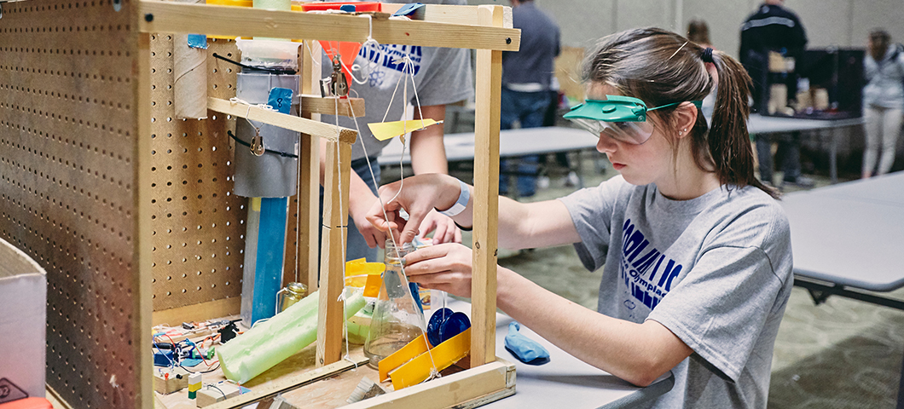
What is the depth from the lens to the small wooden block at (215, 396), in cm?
94.6
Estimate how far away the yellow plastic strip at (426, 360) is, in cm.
100.8
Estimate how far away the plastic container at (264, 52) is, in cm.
115.2
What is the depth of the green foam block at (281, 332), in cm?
106.0
